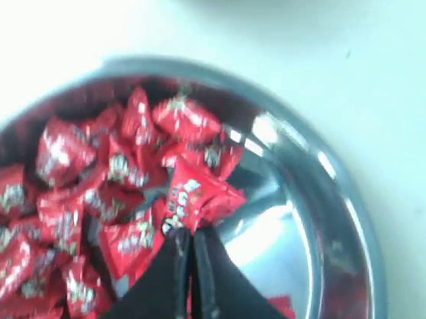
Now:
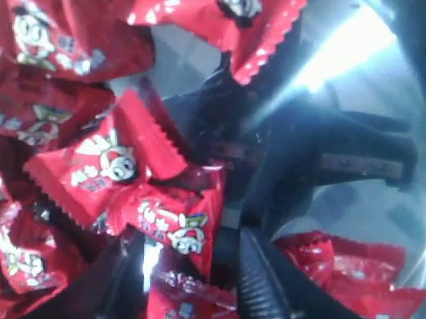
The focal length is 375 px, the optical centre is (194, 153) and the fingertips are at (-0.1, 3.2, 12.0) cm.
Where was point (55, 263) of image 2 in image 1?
[99, 296]
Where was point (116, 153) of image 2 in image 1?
[149, 229]
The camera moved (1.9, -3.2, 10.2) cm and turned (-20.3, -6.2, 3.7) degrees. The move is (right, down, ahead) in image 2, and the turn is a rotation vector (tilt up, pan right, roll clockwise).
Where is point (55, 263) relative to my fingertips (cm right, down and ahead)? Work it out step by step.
Match in image 1: (99, 296)
Lens distortion: small
Without the rotation = (99, 296) rotated by (20.3, 6.2, -3.7) degrees = (151, 159)
Shift in y = 159 - 263 = -104 px
Pixels from centre = 159 - 153 = 6 px
Depth = (focal length * move down - pixels from centre * move ahead) / shift = (375 * (-3.2) - 6 * 10.2) / (-104) = (-1200 - 61.2) / (-104) = -1261.2 / (-104) = 12.1 cm
Right of the camera = (x - centre x) * depth / focal length = (55 - 194) * 12.1 / 375 = -4.5 cm
Down from the camera = (y - centre y) * depth / focal length = (263 - 153) * 12.1 / 375 = 3.5 cm
From the fingertips = (right, down, depth) - fingertips = (-4.5, 3.5, 12.1) - (-0.1, 3.2, 12.0) = (-4.4, 0.3, 0.1) cm
Would closing now pinch that exact spot? maybe
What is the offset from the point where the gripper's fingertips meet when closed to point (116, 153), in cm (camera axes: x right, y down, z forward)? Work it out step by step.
Match in image 1: (149, 229)
Lens distortion: small
Without the rotation = (149, 229) rotated by (20.3, 6.2, -3.7) degrees = (191, 96)
Shift in x = 191 - 116 = 75 px
Pixels from centre = 191 - 194 = -3 px
Depth = (focal length * move right - pixels from centre * move ahead) / shift = (375 * 1.9 - (-3) * 10.2) / 75 = (712.5 - (-30.6)) / 75 = 743.1 / 75 = 9.9 cm
Right of the camera = (x - centre x) * depth / focal length = (116 - 194) * 9.9 / 375 = -2.1 cm
Down from the camera = (y - centre y) * depth / focal length = (153 - 153) * 9.9 / 375 = 0.0 cm
From the fingertips = (right, down, depth) - fingertips = (-2.1, 0.0, 9.9) - (-0.1, 3.2, 12.0) = (-2.0, -3.2, -2.1) cm
Would closing now pinch that exact spot? no
